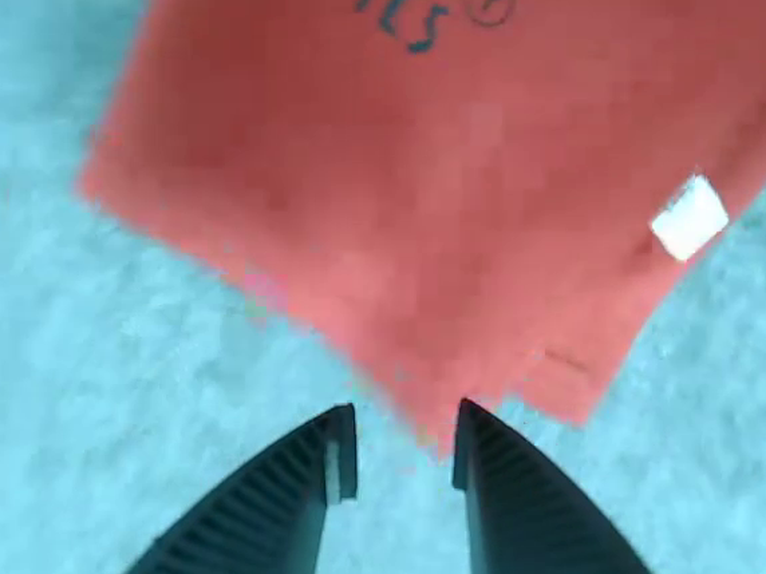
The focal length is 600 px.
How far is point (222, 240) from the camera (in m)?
0.176
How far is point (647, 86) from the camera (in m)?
0.156
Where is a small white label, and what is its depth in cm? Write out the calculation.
Location: (690, 218)
Edge pixels: (671, 199), (710, 238)
Apparent size = sqrt((710 - 671)^2 + (238 - 199)^2) = 55 px
Real size ≈ 1.6 cm
Distance = focal length * real size / apparent size = 600 * 1.6 / 55 = 17.5 cm
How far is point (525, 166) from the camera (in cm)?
16.5
